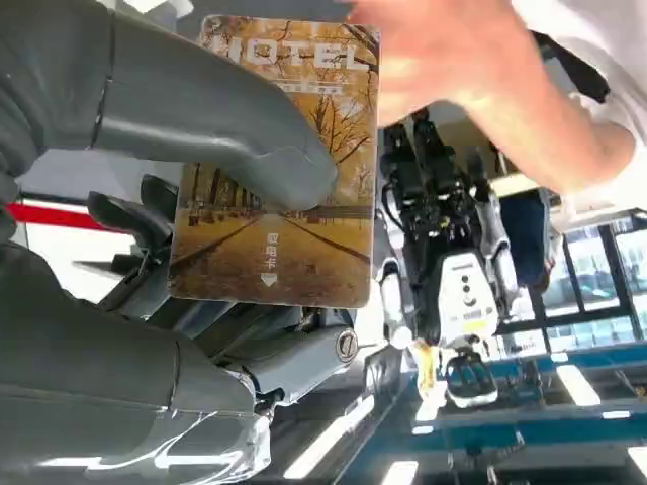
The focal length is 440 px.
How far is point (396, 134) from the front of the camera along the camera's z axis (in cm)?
205.5

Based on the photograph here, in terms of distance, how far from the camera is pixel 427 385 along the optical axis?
1905mm

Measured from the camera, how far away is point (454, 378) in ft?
6.457

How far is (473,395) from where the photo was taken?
6.138 ft

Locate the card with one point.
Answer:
(305,251)
